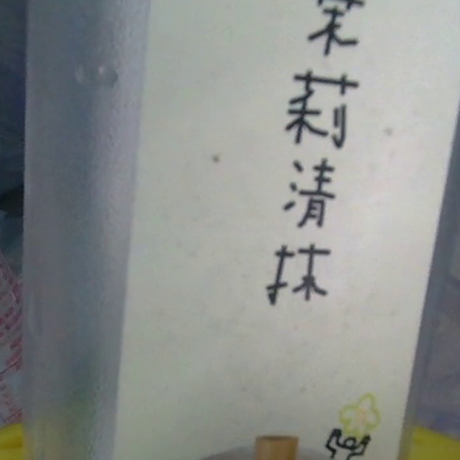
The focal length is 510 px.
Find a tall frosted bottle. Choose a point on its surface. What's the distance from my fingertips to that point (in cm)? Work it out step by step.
Where the fingertips would meet: at (199, 442), depth ≈ 9.3 cm
Tall frosted bottle: at (252, 112), depth ≈ 5.0 cm
Forward = object depth - fingertip depth = 5.0 - 9.3 = -4.3 cm
Right of the fingertips ≈ 0.5 cm
Down from the fingertips ≈ -4.8 cm
Total distance = √(forward² + right² + down²) = √((-4.3)² + 0.5² + (-4.8)²) = 6.5 cm
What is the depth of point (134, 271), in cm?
5.1
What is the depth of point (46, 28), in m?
0.053
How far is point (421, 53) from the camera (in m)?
0.052
